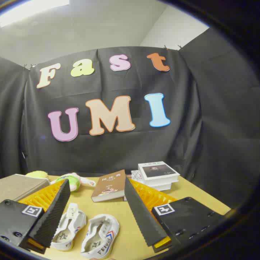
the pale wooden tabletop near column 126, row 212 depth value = 14.1 inches.
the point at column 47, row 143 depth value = 34.2 inches.
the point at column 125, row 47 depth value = 37.9 inches.
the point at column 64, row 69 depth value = 37.5 inches.
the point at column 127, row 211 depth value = 14.4 inches.
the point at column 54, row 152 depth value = 34.2 inches.
